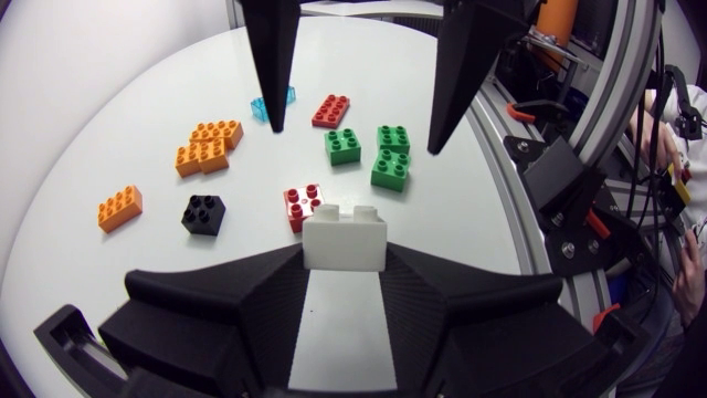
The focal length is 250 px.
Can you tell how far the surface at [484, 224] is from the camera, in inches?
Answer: 8.0in.
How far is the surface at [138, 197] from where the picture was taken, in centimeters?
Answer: 21.7cm.
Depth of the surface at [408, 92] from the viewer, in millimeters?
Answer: 364mm.
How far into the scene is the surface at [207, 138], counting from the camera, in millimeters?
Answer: 266mm.
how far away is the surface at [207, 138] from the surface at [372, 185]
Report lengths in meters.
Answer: 0.199m.
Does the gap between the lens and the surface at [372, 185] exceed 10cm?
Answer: Yes.
